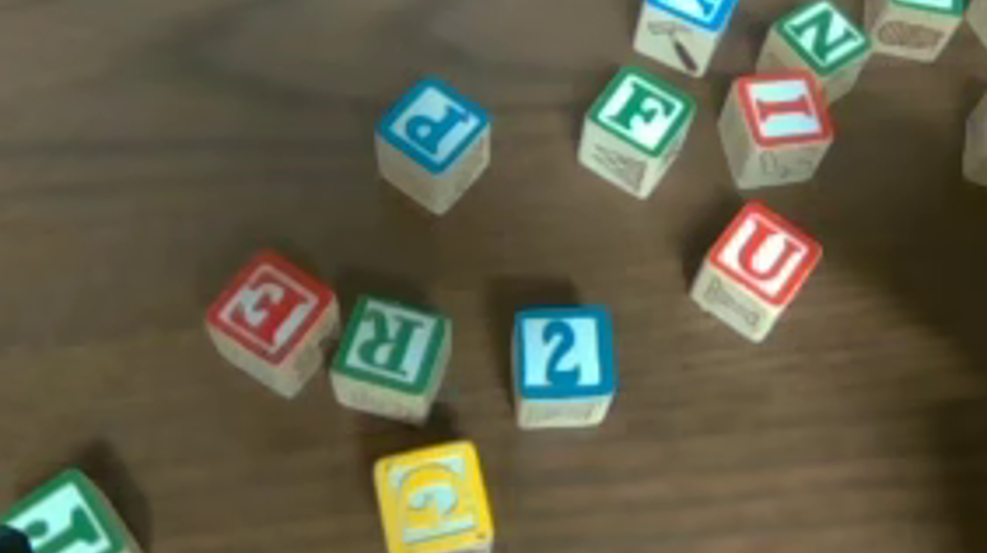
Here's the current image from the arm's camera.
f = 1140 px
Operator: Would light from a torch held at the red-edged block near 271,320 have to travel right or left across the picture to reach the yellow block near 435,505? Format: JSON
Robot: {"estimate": "right"}
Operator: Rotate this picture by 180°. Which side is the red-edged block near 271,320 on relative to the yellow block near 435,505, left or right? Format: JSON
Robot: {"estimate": "right"}
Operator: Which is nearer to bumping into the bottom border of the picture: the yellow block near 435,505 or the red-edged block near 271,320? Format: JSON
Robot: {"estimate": "the yellow block"}
